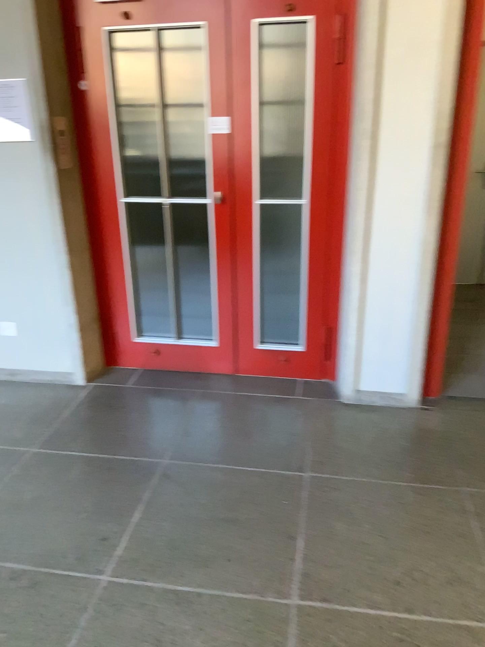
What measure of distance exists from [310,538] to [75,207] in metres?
2.20

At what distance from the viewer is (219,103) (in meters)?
2.81

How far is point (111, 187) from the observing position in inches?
121

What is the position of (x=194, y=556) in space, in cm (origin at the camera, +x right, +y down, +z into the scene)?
(-17, 88, 198)

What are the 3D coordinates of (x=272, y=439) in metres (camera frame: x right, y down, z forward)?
(0.16, 0.61, 2.68)

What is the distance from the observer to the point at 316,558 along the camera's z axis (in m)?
1.96

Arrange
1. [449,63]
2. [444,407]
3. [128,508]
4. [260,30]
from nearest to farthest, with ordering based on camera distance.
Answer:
[128,508], [449,63], [260,30], [444,407]

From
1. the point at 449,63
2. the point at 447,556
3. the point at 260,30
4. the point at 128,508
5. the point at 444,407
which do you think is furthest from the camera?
the point at 444,407

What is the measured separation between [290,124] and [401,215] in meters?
0.76

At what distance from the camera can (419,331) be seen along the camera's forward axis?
9.45 feet

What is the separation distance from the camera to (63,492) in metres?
2.32

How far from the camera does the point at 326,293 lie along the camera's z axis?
3.06m

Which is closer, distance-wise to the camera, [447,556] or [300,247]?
[447,556]

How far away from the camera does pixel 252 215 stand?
3002mm

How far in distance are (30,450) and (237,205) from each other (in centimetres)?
166

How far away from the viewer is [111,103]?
292 centimetres

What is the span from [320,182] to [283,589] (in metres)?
1.97

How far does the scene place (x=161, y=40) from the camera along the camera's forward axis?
274cm

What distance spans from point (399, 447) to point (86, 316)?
195 cm

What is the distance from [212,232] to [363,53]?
3.91ft

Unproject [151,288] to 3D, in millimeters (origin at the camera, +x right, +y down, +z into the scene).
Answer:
(-544, -171, 3258)

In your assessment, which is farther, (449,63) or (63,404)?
(63,404)

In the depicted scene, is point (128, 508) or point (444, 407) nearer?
point (128, 508)
